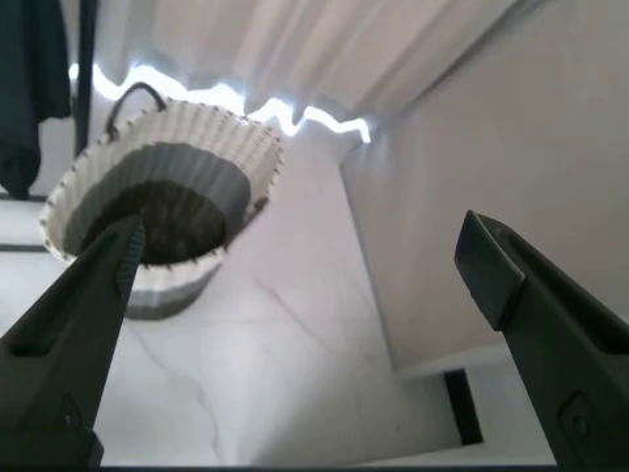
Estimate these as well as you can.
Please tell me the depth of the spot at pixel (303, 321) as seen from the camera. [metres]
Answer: Around 1.330 metres.
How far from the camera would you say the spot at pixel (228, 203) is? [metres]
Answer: Around 1.154 metres.
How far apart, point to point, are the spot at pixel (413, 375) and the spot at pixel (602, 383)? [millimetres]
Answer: Around 1343 millimetres.
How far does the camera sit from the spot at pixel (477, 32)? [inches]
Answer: Around 51.0 inches.
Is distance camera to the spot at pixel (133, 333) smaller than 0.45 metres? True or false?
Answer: False.
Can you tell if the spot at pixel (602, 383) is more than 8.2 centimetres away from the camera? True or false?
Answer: True.
